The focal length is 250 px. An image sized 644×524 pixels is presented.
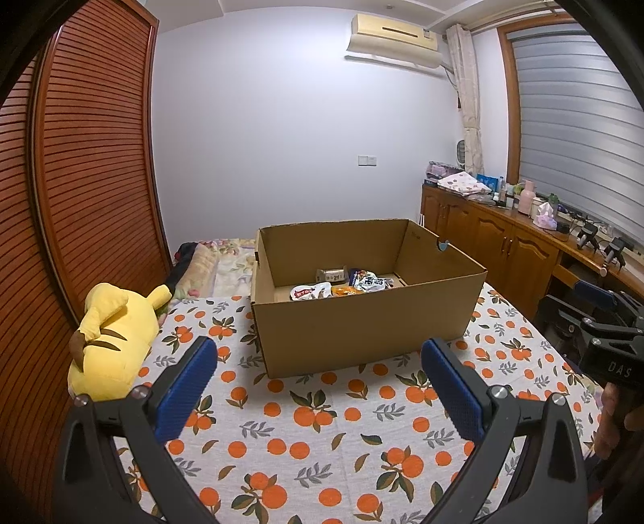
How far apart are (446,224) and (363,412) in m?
2.043

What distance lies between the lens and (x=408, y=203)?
227.2 cm

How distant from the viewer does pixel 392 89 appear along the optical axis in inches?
68.29

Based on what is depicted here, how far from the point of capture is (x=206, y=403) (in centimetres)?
24.8

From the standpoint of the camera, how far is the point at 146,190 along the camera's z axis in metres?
0.925

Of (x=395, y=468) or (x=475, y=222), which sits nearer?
(x=395, y=468)

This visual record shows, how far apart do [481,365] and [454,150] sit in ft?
8.160

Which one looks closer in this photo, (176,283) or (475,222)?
(176,283)

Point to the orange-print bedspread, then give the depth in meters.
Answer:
[322,435], 0.222 meters

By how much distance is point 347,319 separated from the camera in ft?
0.858

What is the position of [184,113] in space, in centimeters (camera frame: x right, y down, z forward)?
(-114.3, -129.5, 154.9)

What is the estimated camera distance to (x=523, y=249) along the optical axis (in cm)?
110.6

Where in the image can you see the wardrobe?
(81, 181)

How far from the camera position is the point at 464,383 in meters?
0.071

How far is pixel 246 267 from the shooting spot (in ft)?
3.833

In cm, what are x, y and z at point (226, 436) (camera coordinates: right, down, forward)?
(-10.3, 18.6, 21.2)

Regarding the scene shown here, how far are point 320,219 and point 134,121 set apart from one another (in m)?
1.725

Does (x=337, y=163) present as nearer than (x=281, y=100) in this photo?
No

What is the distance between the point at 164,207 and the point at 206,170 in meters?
0.535
